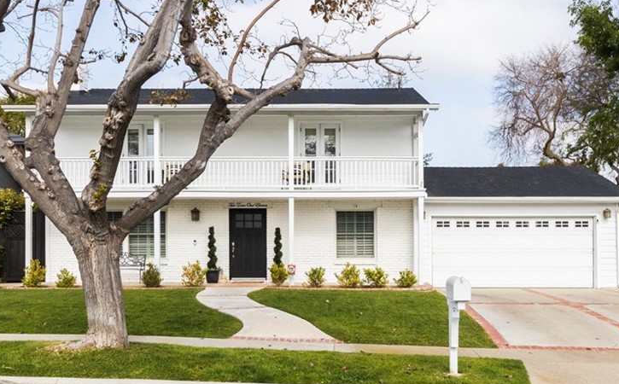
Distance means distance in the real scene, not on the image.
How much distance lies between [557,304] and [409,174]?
582 centimetres

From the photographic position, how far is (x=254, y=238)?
20.1 m

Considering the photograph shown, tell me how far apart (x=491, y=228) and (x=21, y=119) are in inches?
1007

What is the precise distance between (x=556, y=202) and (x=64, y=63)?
14.5m

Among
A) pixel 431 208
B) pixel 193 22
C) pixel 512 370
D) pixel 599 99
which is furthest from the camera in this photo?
pixel 599 99

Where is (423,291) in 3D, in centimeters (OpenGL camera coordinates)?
(295, -256, -1731)

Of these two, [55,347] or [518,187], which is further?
[518,187]

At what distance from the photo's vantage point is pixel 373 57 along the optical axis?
10314 mm

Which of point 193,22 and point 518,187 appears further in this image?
point 518,187

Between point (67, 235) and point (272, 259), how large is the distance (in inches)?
423

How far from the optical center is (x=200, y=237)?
65.8 feet

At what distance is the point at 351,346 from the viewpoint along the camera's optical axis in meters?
10.7

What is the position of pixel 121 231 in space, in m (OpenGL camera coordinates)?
(-2.60, -0.55, -9.57)

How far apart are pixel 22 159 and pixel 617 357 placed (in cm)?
912

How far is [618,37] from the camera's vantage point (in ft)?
74.9

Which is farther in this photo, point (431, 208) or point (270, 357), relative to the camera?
point (431, 208)

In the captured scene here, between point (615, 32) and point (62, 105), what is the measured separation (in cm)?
1989

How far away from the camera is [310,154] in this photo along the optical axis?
20.5 metres

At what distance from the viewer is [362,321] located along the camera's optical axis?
12965mm

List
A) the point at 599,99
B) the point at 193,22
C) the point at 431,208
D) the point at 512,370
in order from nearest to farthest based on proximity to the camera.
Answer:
the point at 512,370
the point at 193,22
the point at 431,208
the point at 599,99

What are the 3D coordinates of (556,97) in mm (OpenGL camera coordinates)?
(12523, 4789, -33644)

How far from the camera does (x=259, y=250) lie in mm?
20069

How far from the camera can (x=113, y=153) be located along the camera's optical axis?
9.35m
